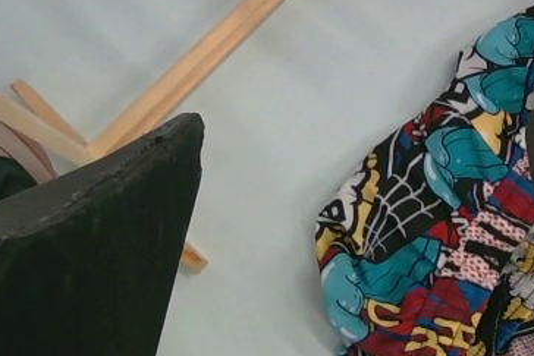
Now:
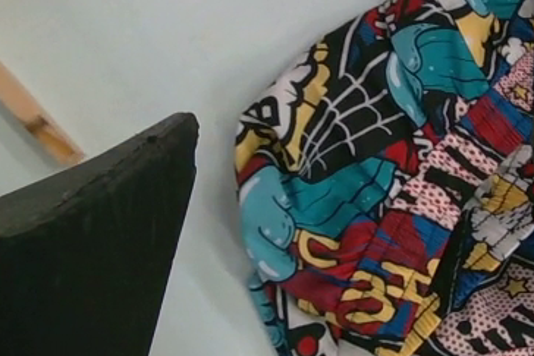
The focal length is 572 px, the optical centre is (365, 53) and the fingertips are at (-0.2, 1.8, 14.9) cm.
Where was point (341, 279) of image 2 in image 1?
[403, 334]
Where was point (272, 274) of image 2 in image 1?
[351, 337]
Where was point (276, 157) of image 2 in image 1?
[347, 246]
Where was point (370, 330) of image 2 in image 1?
out of view
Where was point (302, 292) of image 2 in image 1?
[375, 348]
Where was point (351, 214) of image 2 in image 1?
[408, 284]
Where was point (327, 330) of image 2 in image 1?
out of view
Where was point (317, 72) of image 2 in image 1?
[370, 176]
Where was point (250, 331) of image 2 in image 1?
out of view
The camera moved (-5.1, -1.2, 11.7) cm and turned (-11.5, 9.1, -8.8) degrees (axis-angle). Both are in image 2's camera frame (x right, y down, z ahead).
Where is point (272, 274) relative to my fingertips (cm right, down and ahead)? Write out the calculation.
Match in image 1: (351, 337)
Lens distortion: small
Without the rotation = (351, 337) rotated by (11.5, -9.1, 8.8) degrees = (231, 198)
Disparity in y = 198 − 274 = -76 px
Pixels from centre = 198 − 53 = 145 px
Depth = (focal length × move down − pixels from centre × move ahead) ÷ disparity = (572 × (-1.2) − 145 × 11.7) ÷ (-76) = (-686.4 − 1696.5) ÷ (-76) = -2382.9 ÷ (-76) = 31.4 cm
Right of the camera ≈ -5.1 cm
Down from the camera ≈ 12.3 cm
From the fingertips = (right, down, depth) − fingertips = (-5.1, 12.3, 31.4) − (-0.2, 1.8, 14.9) = (-4.9, 10.5, 16.5) cm
Between the fingers? no
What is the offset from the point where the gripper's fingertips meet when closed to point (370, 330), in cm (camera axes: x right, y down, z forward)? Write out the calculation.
Match in image 1: out of view, so can't triangulate
Estimated depth ≈ 30.3 cm
Right of the camera ≈ 0.3 cm
Down from the camera ≈ 14.9 cm
From the fingertips = (right, down, depth) − fingertips = (0.3, 14.9, 30.3) − (-0.2, 1.8, 14.9) = (0.5, 13.1, 15.4) cm
Between the fingers? no
